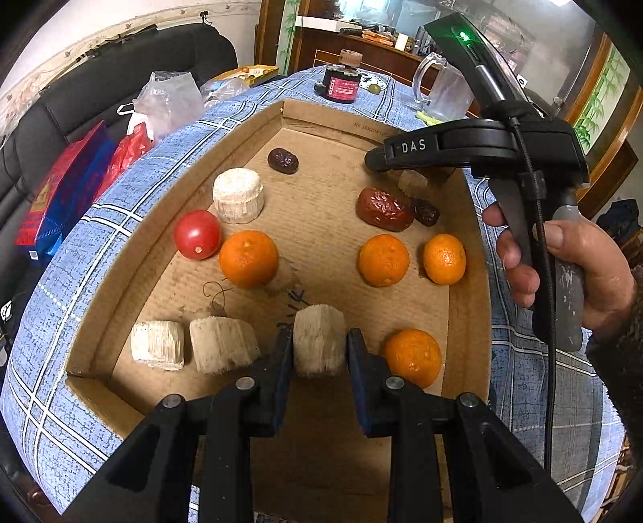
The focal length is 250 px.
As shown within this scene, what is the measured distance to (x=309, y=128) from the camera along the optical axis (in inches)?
9.48

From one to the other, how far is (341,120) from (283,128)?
0.07m

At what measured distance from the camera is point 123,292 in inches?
4.13

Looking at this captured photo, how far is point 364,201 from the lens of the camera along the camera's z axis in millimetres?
171

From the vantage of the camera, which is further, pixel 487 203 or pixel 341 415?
pixel 487 203

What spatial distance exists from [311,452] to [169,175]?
0.744 feet

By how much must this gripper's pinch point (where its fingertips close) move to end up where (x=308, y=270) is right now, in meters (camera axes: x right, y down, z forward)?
(-0.007, -0.035, 0.024)

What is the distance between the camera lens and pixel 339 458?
101 millimetres

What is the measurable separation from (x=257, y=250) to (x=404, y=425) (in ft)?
0.35

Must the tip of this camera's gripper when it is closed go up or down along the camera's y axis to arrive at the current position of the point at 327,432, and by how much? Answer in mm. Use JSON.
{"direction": "down", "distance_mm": 49}

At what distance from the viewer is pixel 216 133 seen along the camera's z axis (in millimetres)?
213

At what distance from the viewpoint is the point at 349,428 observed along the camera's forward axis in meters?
0.11

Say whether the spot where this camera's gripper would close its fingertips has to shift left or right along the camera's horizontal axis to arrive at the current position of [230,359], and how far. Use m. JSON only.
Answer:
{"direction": "left", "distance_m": 0.039}

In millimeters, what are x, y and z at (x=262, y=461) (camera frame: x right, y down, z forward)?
(-29, 95, 94)

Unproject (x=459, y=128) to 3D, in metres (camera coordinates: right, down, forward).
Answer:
(0.066, -0.067, 0.089)

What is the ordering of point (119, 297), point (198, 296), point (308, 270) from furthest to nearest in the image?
point (308, 270) > point (198, 296) > point (119, 297)

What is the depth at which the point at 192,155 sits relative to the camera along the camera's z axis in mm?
190

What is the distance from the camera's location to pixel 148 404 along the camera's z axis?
9.5 centimetres

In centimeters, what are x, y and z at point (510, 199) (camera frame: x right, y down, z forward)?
(10.5, -3.9, 10.3)

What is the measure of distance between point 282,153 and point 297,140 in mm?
61

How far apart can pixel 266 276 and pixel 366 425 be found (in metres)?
0.09

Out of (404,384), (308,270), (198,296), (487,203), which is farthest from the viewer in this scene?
(487,203)

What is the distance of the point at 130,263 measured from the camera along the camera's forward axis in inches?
4.25

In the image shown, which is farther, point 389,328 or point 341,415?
point 389,328

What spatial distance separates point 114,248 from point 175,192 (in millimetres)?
63

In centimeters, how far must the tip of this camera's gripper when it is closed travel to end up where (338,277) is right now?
4.1

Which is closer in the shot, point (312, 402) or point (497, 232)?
point (312, 402)
